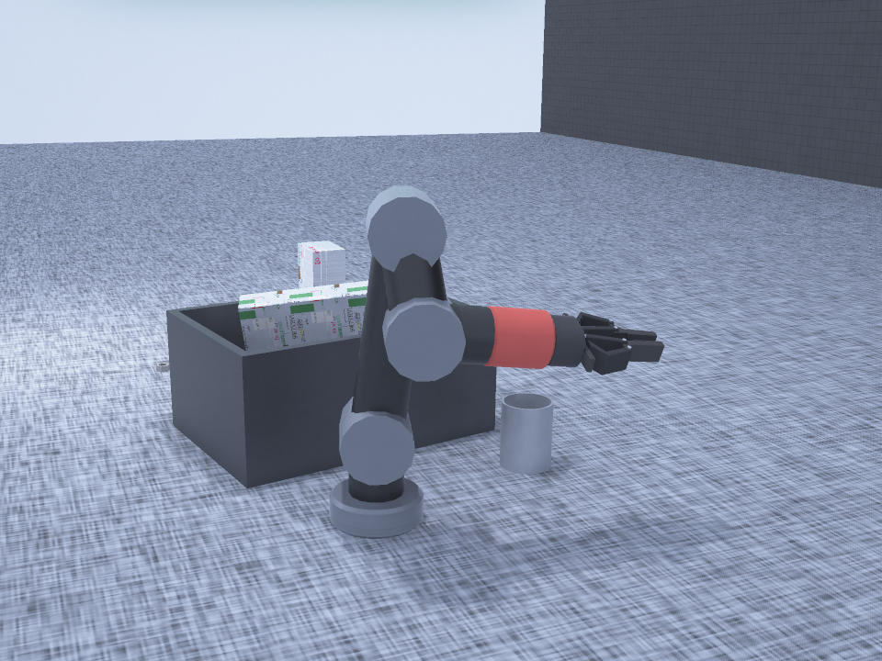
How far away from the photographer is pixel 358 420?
1118 mm

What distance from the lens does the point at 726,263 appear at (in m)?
2.658

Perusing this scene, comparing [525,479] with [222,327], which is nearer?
[525,479]

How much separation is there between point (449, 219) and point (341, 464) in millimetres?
1993

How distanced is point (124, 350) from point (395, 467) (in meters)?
0.880

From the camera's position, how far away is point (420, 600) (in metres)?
1.023

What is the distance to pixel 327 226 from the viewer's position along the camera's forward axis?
312.0 centimetres

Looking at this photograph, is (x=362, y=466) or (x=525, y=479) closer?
(x=362, y=466)

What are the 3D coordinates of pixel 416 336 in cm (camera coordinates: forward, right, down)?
(104.6, -2.5, 0.6)

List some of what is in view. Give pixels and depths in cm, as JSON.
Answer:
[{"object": "mug", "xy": [525, 432], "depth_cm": 131.4}]

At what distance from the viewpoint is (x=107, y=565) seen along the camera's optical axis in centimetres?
108.5

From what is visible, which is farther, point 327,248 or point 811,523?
point 327,248

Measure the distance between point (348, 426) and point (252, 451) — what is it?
0.645 feet

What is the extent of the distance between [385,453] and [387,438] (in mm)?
18

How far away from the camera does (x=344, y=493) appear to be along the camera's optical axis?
118.2 centimetres

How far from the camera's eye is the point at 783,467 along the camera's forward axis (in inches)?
53.55

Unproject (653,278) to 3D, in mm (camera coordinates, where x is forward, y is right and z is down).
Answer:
(2467, 506, -124)

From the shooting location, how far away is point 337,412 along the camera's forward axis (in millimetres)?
1324
